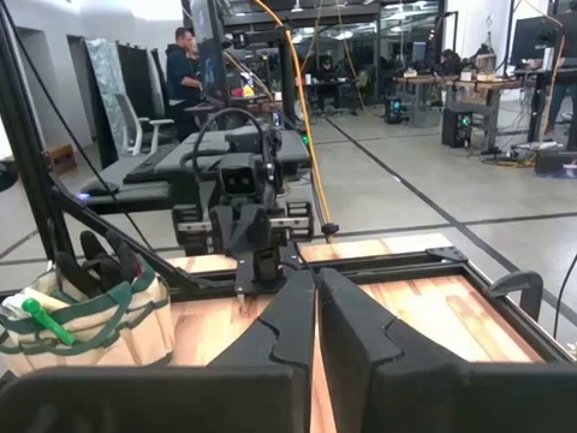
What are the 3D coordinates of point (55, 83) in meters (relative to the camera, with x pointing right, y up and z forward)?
(-3.003, 1.715, 4.919)

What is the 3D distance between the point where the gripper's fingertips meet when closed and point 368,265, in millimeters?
677

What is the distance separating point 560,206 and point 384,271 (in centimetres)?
314.7

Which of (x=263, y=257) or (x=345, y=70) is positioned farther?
(x=345, y=70)

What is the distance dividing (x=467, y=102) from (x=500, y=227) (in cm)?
269.9

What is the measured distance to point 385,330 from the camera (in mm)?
70

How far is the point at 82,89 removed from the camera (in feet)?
16.35

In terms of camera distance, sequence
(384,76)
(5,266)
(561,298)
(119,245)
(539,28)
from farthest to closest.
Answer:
(384,76) > (539,28) > (5,266) > (561,298) > (119,245)

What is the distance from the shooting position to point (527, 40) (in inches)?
161.32

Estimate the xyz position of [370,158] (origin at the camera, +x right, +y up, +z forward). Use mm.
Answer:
(1040, 739, 4978)

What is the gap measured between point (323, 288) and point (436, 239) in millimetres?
833

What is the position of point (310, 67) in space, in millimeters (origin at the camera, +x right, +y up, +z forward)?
(363, 2464, 6481)

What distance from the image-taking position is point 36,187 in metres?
0.61

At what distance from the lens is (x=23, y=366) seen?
1.505 ft

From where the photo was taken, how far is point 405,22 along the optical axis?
5.83 metres

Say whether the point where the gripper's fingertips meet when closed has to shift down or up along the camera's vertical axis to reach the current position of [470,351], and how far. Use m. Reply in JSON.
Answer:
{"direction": "down", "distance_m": 0.169}

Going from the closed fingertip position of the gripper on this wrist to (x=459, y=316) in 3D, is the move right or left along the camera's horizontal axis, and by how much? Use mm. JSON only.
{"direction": "right", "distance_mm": 262}

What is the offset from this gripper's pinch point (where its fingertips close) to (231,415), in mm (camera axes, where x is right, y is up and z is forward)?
(-13, 1, -74)

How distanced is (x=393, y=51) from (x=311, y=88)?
1422 millimetres

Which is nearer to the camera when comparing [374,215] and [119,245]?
[119,245]

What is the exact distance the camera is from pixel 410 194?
3.67 m

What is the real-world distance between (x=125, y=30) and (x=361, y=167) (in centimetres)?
358.7

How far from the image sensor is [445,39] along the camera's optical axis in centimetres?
571.8

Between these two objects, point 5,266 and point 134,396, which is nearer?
point 134,396

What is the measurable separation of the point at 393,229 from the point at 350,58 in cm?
422.8

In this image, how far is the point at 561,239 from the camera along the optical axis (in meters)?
2.65

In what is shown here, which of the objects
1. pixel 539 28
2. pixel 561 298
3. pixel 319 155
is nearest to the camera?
pixel 561 298
